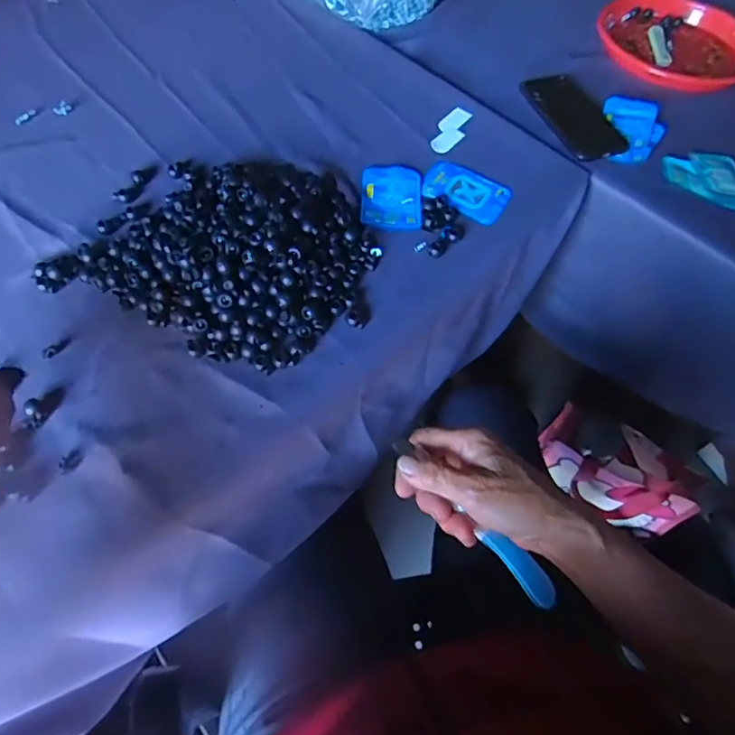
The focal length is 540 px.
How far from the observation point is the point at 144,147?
609 mm

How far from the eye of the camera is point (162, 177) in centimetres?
58.0

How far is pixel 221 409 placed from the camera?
1.485 feet

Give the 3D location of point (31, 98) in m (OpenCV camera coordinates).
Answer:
(-0.403, -0.324, 0.639)

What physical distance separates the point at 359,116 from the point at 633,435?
2.050ft

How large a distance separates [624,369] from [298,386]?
546mm

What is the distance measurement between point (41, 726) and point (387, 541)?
331 mm

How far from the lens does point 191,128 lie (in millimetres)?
630

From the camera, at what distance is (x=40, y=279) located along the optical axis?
19.80 inches

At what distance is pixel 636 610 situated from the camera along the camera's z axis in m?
0.34

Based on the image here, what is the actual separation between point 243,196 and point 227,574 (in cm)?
35.2

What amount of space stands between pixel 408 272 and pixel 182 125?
1.111 ft

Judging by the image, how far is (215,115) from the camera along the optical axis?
64.1cm

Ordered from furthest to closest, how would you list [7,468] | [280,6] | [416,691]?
1. [280,6]
2. [7,468]
3. [416,691]

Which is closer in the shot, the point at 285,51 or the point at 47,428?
the point at 47,428

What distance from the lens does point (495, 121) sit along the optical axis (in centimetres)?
64.7

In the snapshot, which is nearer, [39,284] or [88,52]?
[39,284]

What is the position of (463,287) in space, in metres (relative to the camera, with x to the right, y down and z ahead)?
(0.105, -0.089, 0.580)

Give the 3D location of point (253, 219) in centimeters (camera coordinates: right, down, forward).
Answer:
(-10.8, -14.1, 50.6)

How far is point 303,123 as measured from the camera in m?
0.64

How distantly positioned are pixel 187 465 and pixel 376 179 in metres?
0.36

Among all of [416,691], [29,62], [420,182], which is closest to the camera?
[416,691]
